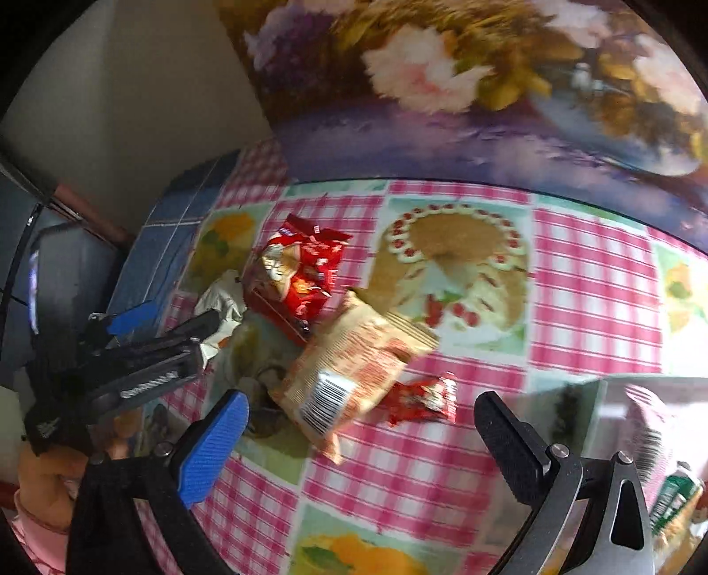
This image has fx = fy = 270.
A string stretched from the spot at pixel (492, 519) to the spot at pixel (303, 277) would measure 20.6 centimeters.
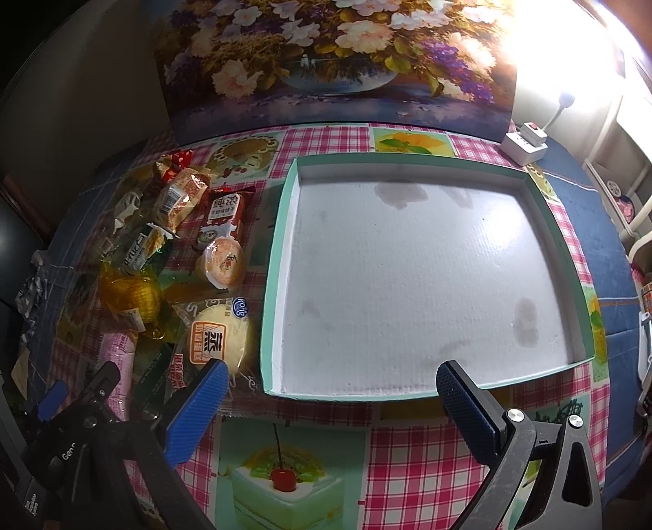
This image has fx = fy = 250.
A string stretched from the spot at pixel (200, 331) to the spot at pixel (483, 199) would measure 30.6 centimeters.
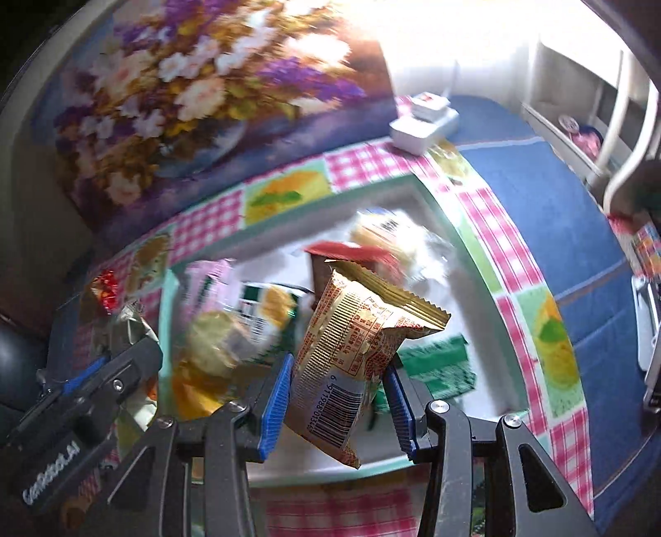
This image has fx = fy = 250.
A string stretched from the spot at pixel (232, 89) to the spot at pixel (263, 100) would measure 4.6 centimeters.
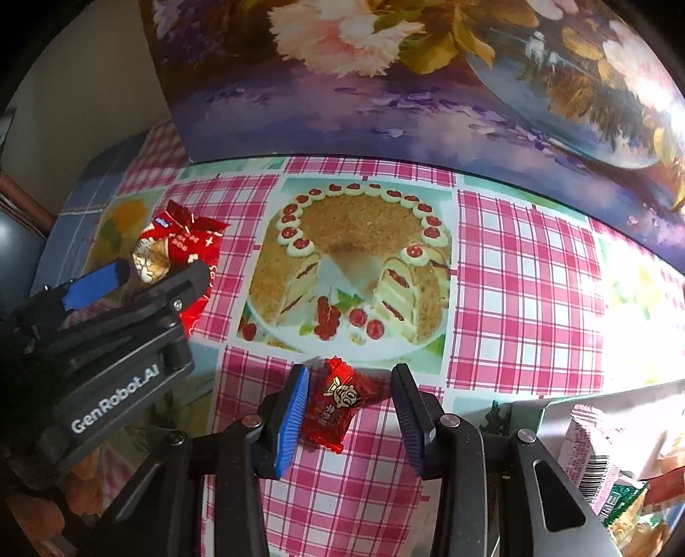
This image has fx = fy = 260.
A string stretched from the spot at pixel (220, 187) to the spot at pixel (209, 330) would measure 11.4 centimeters.
